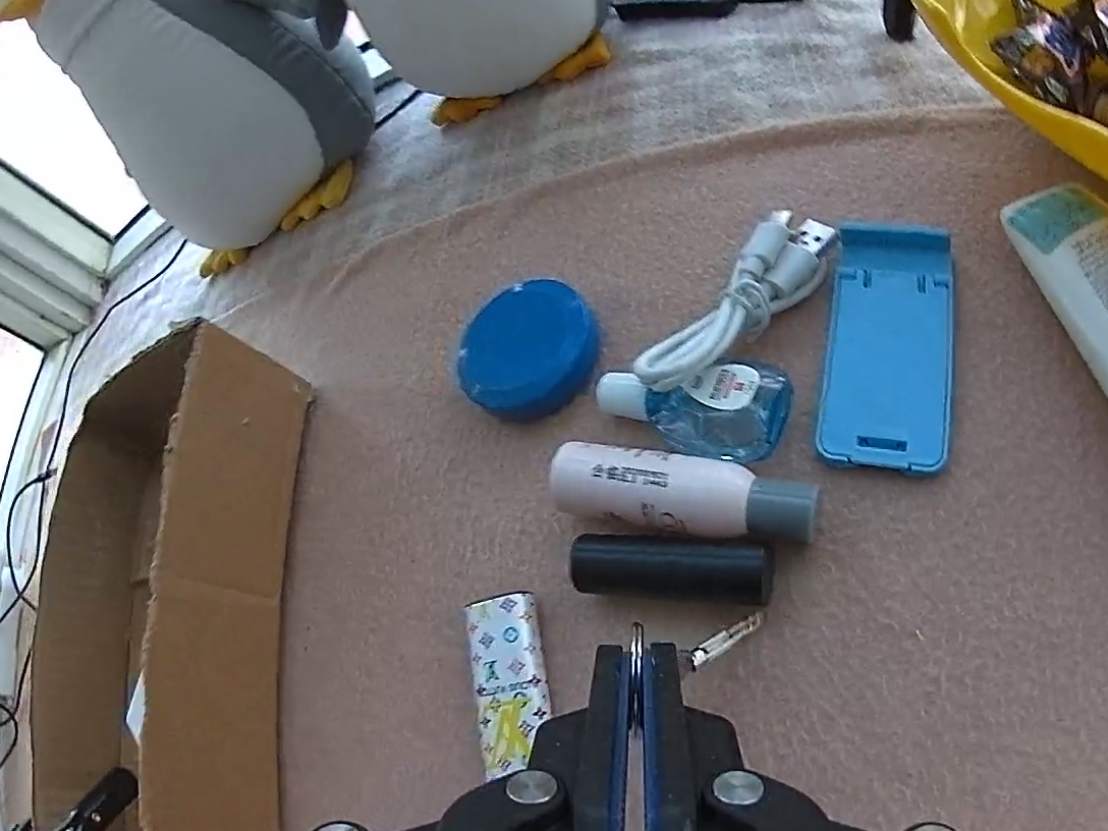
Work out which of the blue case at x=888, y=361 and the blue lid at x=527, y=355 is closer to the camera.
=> blue case
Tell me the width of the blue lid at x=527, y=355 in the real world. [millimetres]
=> 48
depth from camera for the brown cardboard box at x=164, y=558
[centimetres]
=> 16.4
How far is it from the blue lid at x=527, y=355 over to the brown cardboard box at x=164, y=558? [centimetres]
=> 14.0
